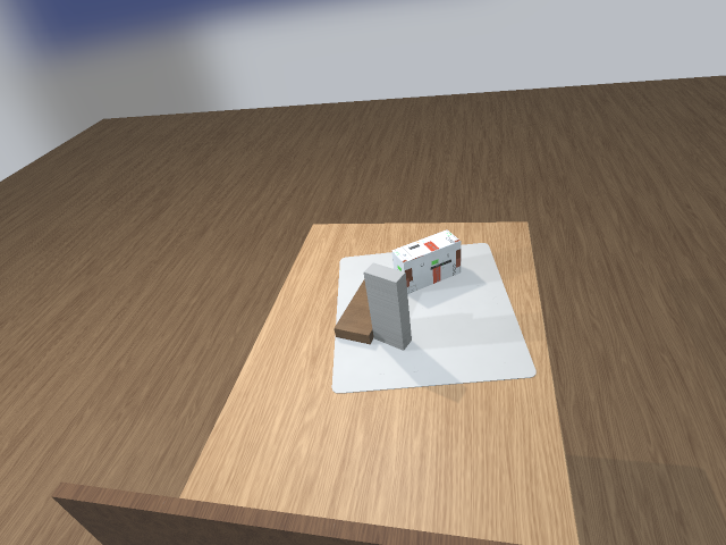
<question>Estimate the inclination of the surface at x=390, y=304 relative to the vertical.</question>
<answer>0°</answer>
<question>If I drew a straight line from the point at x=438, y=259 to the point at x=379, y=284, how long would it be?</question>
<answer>11.1 inches</answer>
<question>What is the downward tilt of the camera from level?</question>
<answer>37°</answer>
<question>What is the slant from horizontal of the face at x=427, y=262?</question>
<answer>90°</answer>
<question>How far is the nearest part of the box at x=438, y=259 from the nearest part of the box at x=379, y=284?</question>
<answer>5.4 inches</answer>
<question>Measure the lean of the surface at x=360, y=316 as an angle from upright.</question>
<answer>90°</answer>
